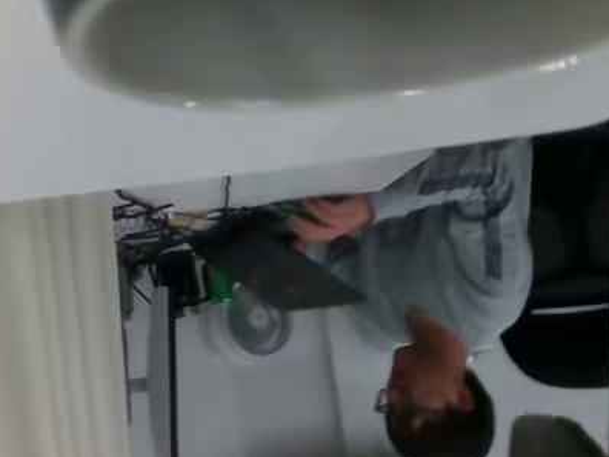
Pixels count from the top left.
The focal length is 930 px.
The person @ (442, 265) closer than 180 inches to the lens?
yes
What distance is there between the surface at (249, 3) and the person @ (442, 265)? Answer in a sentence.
The Euclidean distance from the surface at (249, 3) to the person @ (442, 265) measures 71.0 inches.
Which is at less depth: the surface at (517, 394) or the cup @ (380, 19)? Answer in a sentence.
From the camera's viewpoint, the closer of the surface at (517, 394) and the cup @ (380, 19) is the cup @ (380, 19).
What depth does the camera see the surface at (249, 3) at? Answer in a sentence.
The camera is separated from the surface at (249, 3) by 5.2 inches.
